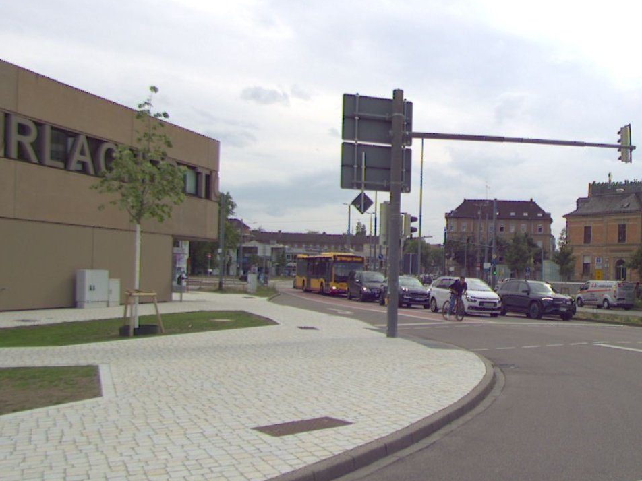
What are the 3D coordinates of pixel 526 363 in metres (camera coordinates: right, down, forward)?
(3.72, 2.14, 11.63)

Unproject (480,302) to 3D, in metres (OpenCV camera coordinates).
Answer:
(6.64, 2.46, 27.03)

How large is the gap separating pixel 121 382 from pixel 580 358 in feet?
26.5

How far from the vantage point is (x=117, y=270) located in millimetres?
27448

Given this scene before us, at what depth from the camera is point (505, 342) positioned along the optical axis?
15.3 meters

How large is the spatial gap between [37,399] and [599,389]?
714 centimetres

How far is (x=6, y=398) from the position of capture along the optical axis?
8.79 m

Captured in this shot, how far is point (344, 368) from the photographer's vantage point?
10625 mm

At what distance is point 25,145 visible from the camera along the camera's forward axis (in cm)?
2358

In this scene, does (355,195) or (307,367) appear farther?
(355,195)

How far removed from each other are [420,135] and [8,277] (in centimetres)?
1392

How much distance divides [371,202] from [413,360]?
6.76 metres

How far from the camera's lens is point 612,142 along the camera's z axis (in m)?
19.4

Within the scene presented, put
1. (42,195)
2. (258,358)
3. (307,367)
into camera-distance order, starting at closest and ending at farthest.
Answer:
(307,367)
(258,358)
(42,195)

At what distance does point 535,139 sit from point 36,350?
13.3 meters

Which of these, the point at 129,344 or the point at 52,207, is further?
the point at 52,207

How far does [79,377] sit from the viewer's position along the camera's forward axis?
408 inches

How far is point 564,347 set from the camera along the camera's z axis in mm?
14029

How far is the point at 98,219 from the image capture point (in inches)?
1046

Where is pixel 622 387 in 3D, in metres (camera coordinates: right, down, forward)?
(4.21, 1.98, 8.75)

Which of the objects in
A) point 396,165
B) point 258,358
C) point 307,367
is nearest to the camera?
point 307,367

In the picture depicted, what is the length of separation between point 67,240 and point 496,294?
16.3 m

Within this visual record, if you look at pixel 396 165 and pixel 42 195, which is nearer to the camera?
pixel 396 165
